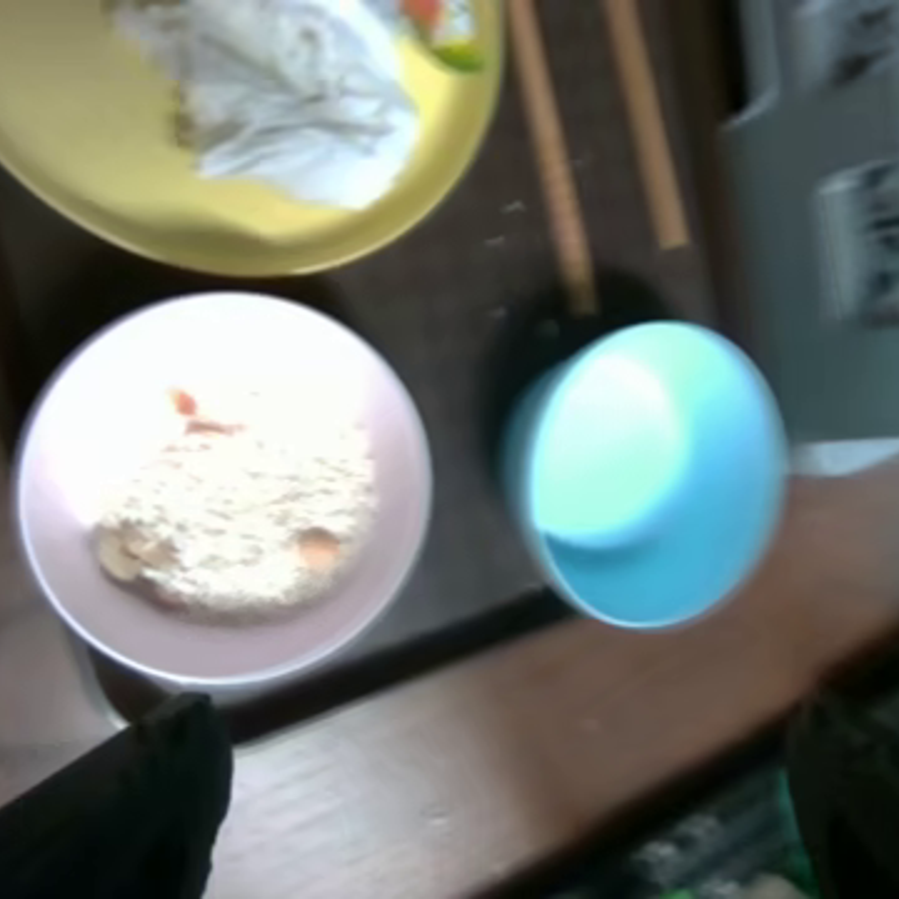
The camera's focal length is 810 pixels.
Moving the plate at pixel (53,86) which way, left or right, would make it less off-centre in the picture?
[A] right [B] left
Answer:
A
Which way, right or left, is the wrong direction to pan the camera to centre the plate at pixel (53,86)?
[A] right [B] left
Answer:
A
